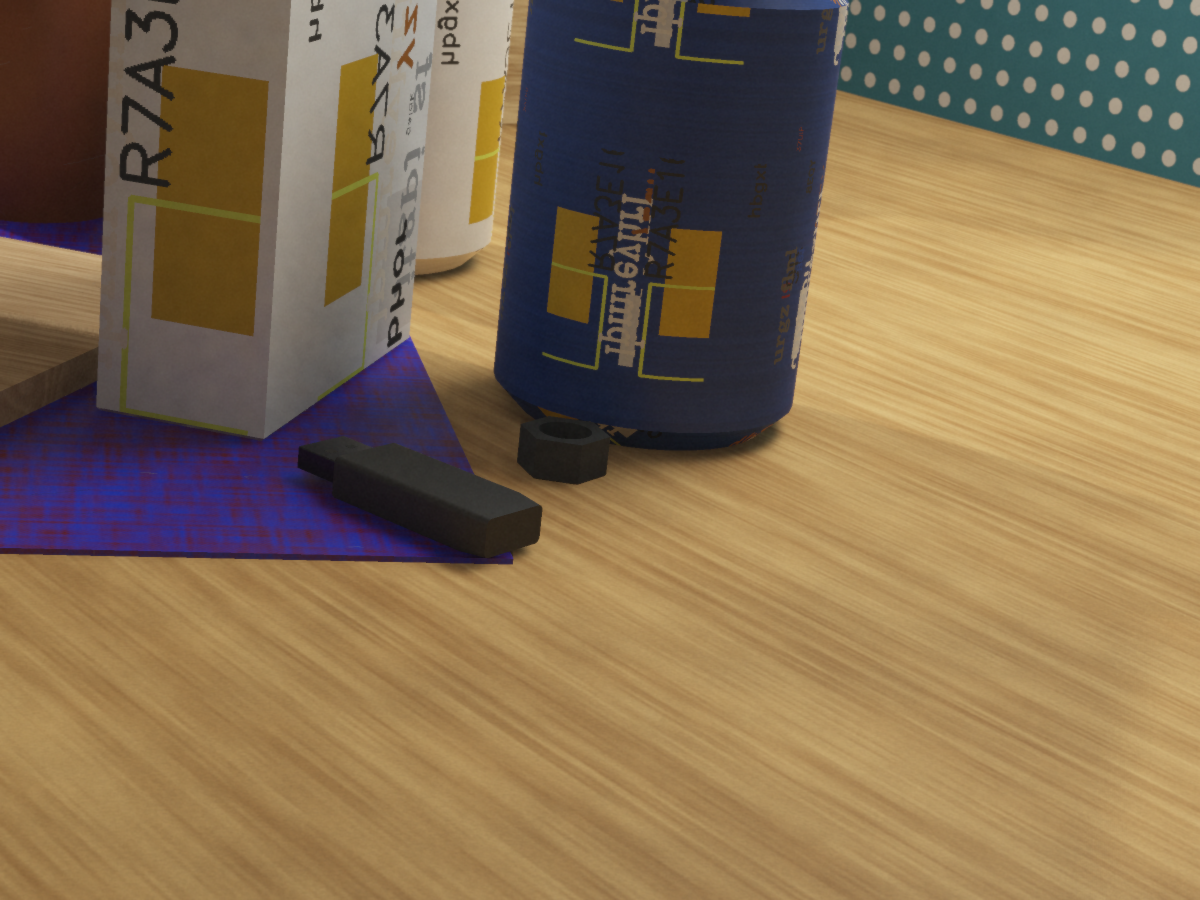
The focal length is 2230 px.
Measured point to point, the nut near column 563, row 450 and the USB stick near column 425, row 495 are 4.8 cm apart.
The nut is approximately 1.8 cm in width.
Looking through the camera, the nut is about 44.5 cm away.
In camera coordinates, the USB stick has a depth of 40.5 cm.
